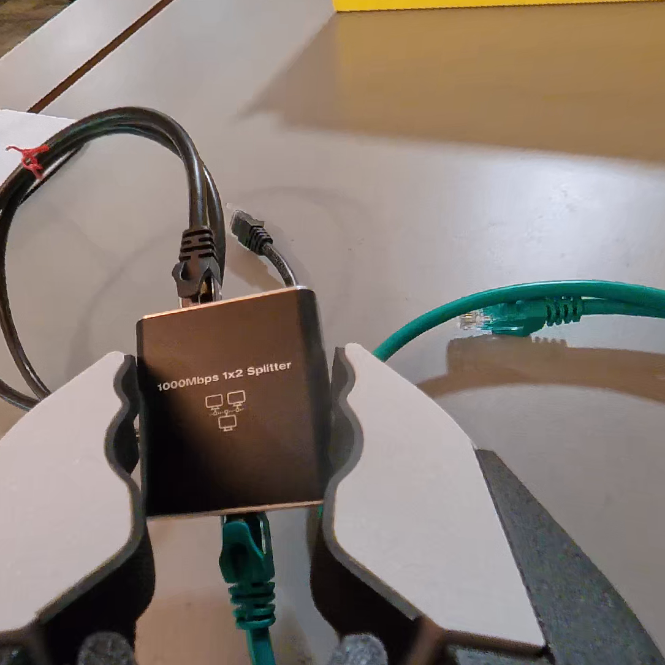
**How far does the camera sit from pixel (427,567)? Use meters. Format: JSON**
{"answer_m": 0.070}

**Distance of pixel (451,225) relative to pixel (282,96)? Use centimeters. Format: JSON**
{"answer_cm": 17.7}

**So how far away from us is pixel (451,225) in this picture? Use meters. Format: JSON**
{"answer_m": 0.250}

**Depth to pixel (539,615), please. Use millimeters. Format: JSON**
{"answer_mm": 66}

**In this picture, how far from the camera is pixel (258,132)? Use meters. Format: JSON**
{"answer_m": 0.332}

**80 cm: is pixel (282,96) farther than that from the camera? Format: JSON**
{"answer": false}

